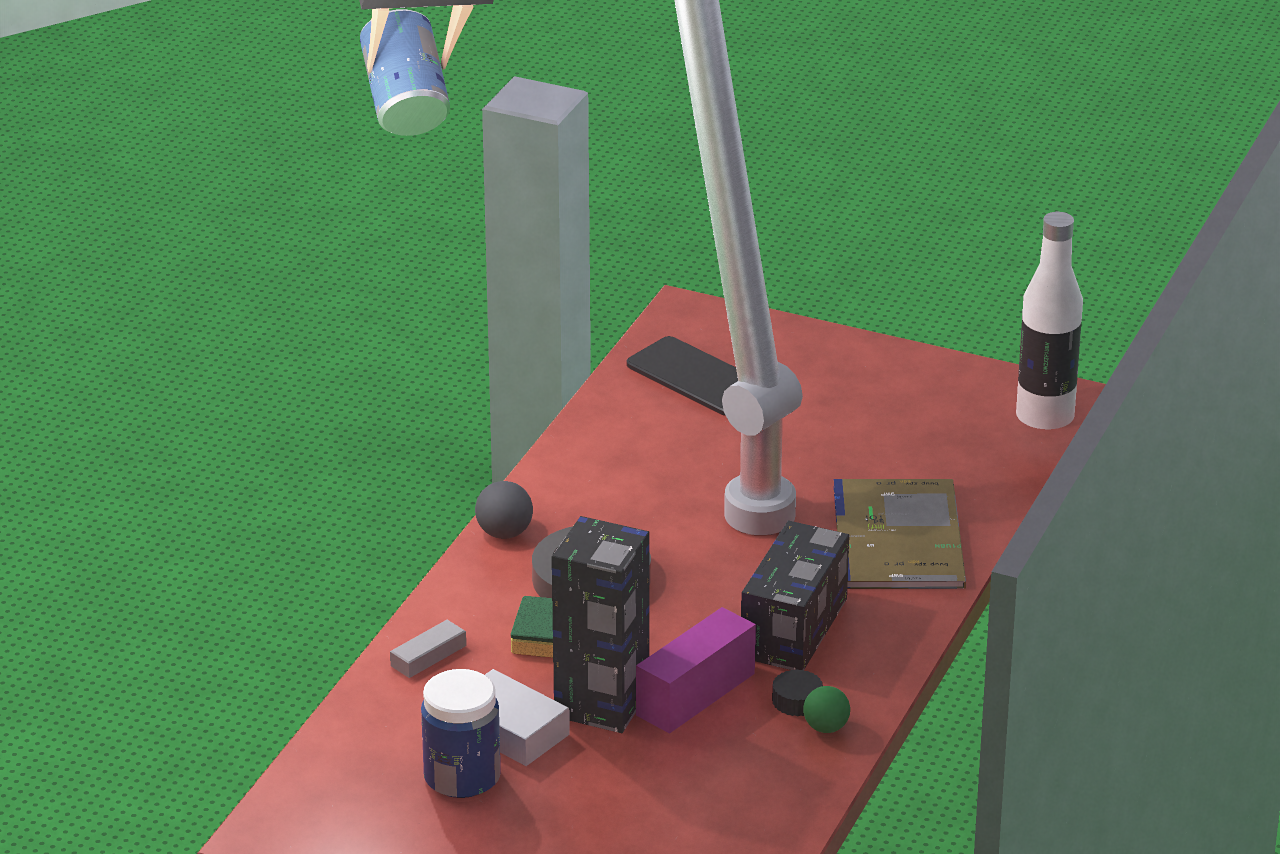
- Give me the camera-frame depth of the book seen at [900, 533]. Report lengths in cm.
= 373
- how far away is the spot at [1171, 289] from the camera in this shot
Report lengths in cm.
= 315
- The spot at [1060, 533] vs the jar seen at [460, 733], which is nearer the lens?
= spot at [1060, 533]
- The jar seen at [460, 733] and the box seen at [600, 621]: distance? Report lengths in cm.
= 17
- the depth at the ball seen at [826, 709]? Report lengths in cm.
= 346
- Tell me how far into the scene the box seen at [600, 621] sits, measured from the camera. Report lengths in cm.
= 342
